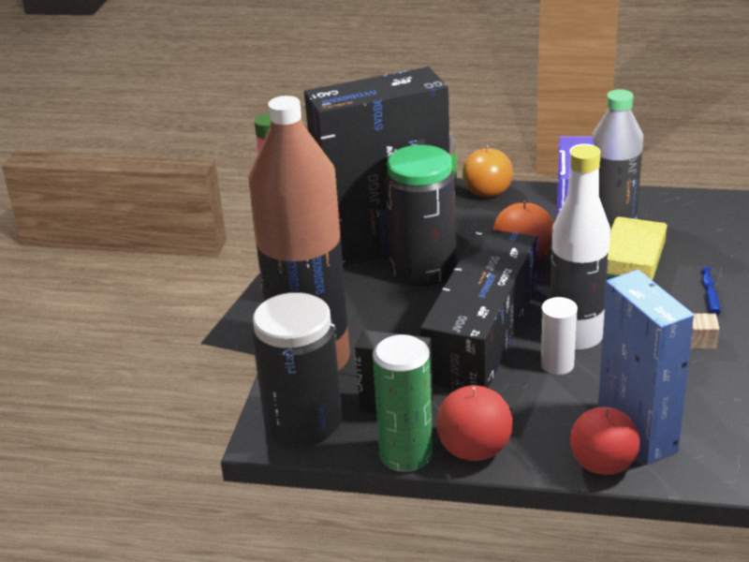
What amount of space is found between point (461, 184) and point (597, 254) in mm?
414

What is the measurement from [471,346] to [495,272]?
0.404 feet

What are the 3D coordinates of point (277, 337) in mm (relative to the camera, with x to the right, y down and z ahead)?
(-93, 54, 1157)

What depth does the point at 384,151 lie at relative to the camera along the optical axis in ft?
4.70

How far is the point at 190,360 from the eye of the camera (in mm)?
2528

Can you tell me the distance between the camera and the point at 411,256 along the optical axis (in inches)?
56.27

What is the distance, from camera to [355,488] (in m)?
1.21

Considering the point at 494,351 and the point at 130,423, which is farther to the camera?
the point at 130,423

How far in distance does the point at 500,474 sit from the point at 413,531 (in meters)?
0.94

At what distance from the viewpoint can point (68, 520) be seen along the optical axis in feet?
7.08

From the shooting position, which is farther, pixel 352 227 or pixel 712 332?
pixel 352 227

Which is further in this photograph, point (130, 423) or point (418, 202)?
point (130, 423)

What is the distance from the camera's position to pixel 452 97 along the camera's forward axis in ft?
11.46

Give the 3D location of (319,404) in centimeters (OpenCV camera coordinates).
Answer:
(-5.5, 12.3, 120.5)

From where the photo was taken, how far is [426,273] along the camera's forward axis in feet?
4.72

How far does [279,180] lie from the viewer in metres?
1.19

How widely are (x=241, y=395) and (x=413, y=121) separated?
1.12 metres
